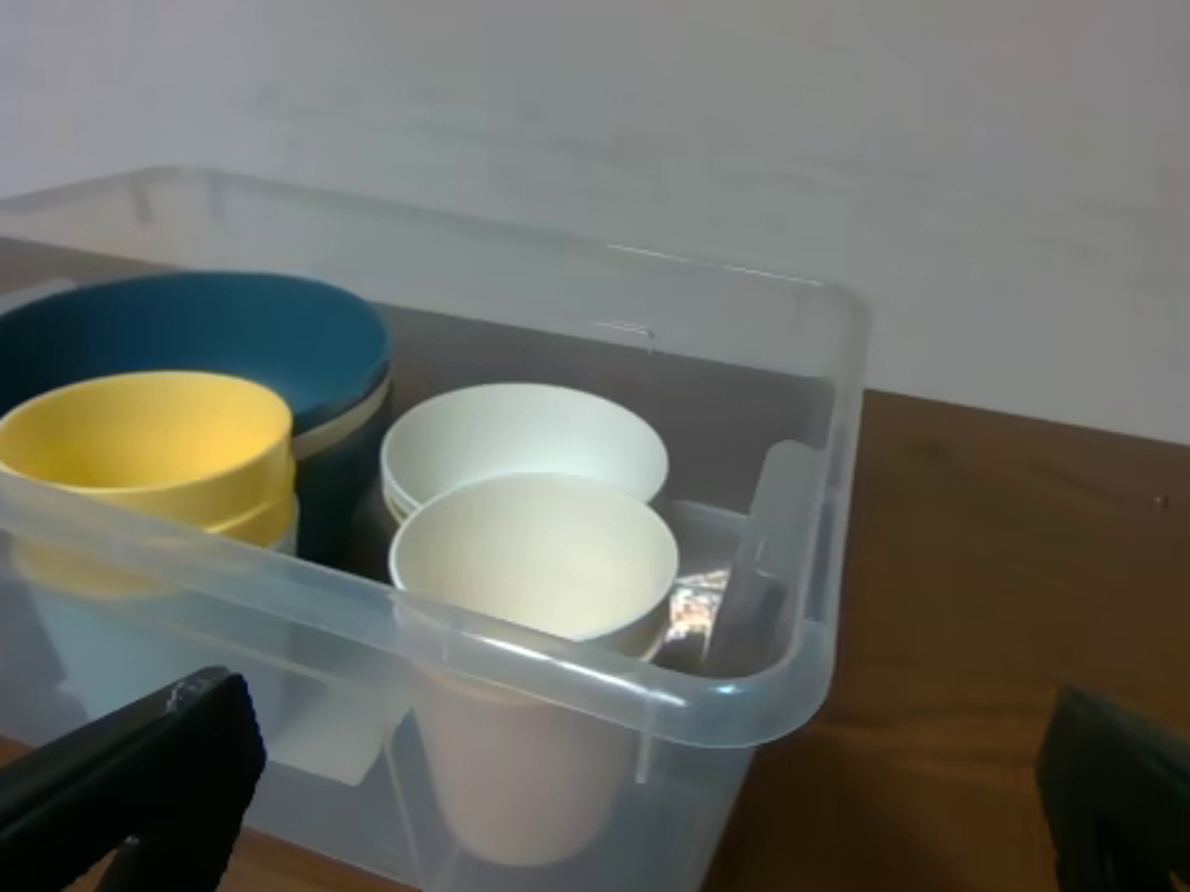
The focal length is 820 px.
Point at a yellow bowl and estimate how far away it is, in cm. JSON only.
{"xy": [165, 440], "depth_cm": 25.6}
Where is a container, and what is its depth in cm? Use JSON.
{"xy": [721, 347], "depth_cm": 39.5}
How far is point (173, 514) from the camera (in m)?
0.21
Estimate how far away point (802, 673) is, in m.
0.16
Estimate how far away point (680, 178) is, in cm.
55.5
